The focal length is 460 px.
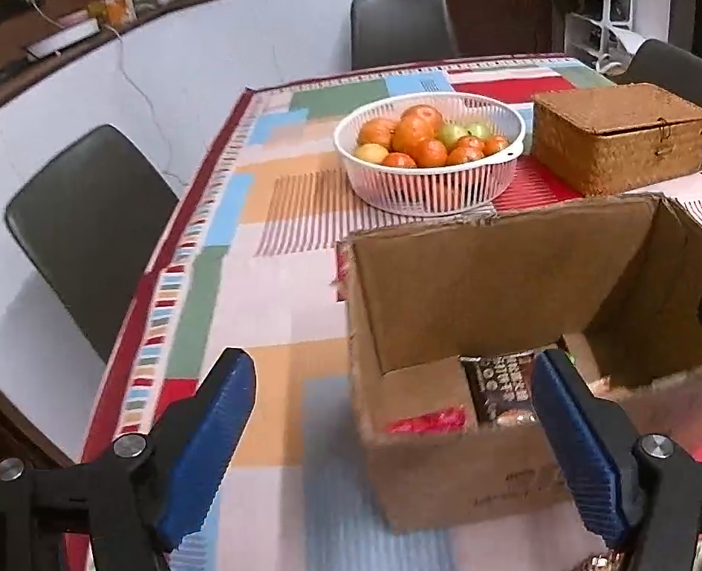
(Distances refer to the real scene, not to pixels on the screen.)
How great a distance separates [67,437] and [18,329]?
0.972ft

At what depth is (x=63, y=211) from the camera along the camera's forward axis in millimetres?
676

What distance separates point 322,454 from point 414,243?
0.175 meters

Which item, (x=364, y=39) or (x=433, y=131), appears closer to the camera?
(x=433, y=131)

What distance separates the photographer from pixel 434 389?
0.346 metres

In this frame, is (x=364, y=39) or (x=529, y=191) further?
(x=364, y=39)

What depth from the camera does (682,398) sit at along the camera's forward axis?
0.175 m

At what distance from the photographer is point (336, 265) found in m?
0.495

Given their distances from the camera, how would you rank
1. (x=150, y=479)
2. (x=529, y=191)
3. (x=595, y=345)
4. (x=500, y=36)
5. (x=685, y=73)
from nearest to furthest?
(x=150, y=479)
(x=595, y=345)
(x=529, y=191)
(x=685, y=73)
(x=500, y=36)

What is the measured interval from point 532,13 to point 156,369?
2450 millimetres

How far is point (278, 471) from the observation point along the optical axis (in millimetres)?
326

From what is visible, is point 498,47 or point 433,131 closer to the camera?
point 433,131

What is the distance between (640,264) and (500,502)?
0.674 ft

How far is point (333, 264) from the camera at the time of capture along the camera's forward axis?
0.495 meters

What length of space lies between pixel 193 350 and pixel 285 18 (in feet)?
5.402

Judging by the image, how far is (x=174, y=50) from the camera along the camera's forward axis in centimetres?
161.1

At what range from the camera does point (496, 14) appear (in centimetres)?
199.0

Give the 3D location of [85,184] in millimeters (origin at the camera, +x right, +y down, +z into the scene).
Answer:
(-495, -171, 725)

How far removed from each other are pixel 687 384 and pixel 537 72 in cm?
93.3

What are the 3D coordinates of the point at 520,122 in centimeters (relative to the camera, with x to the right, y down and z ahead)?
(21.9, -21.0, 53.7)

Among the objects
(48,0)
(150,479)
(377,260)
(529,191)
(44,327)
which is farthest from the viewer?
(48,0)

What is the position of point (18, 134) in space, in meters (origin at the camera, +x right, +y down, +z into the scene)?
(-0.778, -0.316, 0.805)

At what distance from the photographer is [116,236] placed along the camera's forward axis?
765 mm
